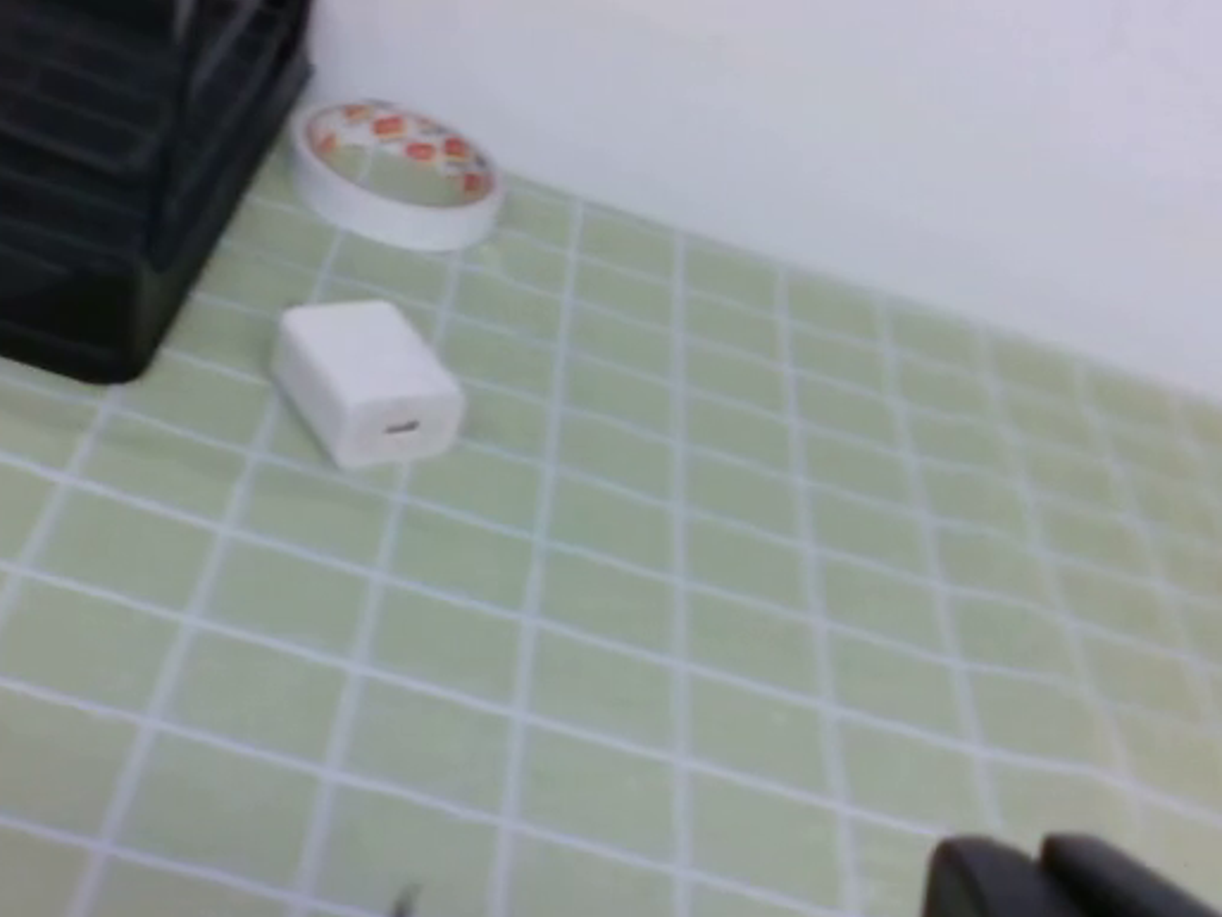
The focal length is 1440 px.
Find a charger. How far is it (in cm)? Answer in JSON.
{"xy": [368, 382], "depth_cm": 48.3}
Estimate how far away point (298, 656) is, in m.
0.420
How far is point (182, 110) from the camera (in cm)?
45.3
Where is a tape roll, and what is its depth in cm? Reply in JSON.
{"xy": [394, 167], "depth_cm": 66.1}
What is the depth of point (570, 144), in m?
0.703
